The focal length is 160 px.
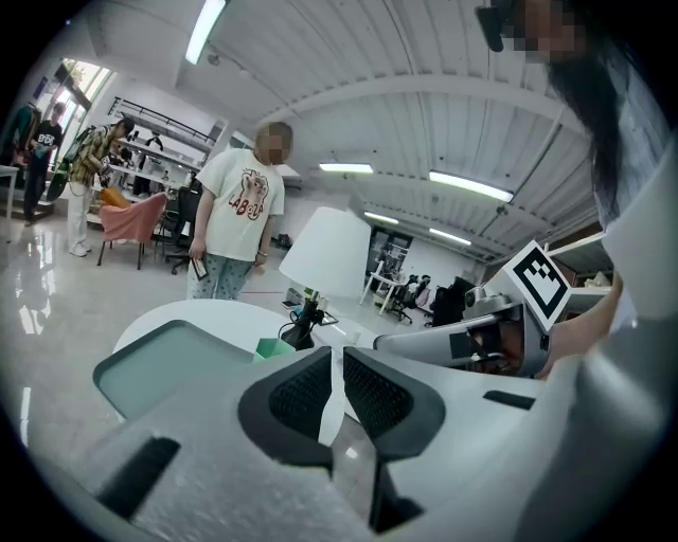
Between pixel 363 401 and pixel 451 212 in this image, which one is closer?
pixel 363 401

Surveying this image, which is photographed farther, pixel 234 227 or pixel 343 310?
pixel 343 310

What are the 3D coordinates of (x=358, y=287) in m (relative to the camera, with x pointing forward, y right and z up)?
(0.349, 0.042, -0.036)

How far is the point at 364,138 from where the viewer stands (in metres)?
2.207

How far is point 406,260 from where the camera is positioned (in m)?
5.179

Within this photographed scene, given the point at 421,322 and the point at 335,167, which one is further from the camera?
the point at 421,322

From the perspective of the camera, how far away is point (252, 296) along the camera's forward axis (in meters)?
1.855

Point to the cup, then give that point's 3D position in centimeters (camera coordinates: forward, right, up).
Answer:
(273, 347), at (26.3, -11.9, -13.9)

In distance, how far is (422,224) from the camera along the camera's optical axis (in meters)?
4.365

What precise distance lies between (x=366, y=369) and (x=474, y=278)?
6.510m

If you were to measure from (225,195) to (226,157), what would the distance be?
0.674 feet

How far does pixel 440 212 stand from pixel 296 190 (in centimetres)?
469.5

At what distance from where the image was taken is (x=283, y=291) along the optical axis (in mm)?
2446

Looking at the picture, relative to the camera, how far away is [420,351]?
111 mm

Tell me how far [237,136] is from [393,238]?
5.303 metres

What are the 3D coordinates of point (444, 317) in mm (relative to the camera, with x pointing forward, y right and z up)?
(1174, 878, -386)

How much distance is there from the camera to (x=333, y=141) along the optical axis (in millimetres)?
2553

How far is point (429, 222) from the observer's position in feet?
13.964
